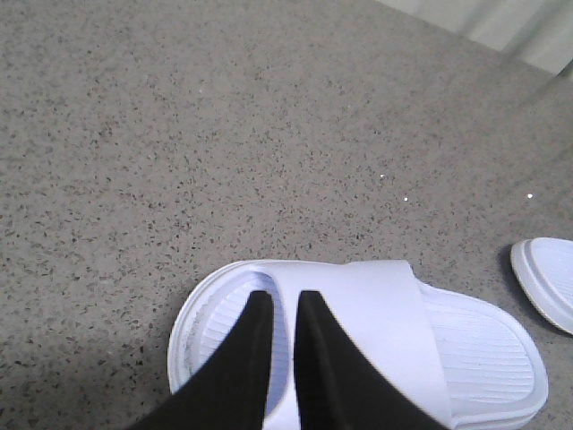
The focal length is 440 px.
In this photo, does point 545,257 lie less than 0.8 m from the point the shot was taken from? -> yes
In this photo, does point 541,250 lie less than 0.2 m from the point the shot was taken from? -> no
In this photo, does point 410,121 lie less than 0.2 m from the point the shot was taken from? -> no
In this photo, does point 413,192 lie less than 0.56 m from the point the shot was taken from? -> yes
